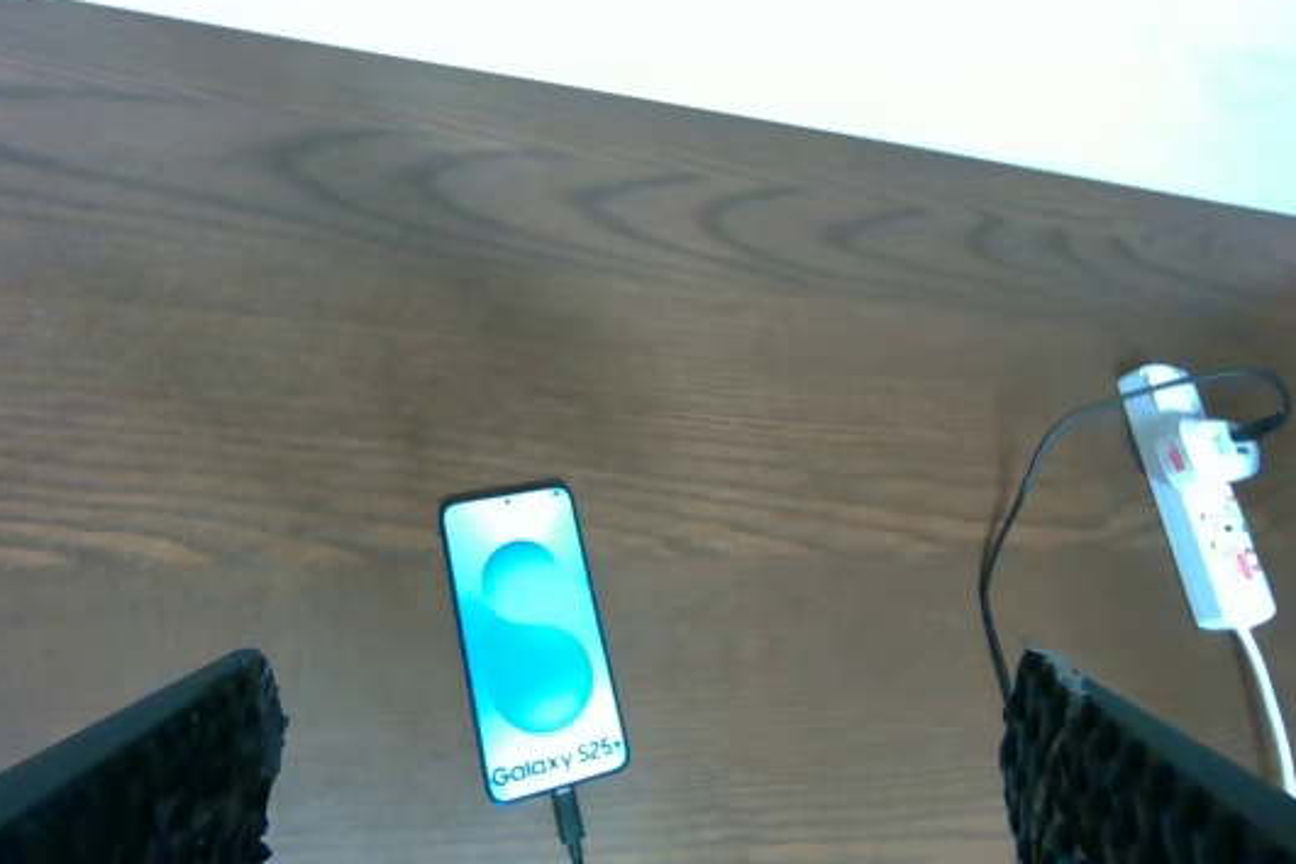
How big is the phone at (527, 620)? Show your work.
Real size ≈ 16.0 cm
Endpoints: (501, 488), (560, 785)
Size in the image = √((560 - 501)² + (785 - 488)²) = 303 px
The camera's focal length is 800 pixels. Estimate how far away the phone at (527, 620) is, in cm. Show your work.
Depth = focal length · real size / size in the image = 800 · 16.0 / 303 = 42.2 cm
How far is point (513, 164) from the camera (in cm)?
54.8
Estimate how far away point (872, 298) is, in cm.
60.3
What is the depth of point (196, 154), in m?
0.479
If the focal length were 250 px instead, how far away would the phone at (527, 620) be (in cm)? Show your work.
Depth = focal length · real size / size in the image = 250 · 16.0 / 303 = 13.2 cm
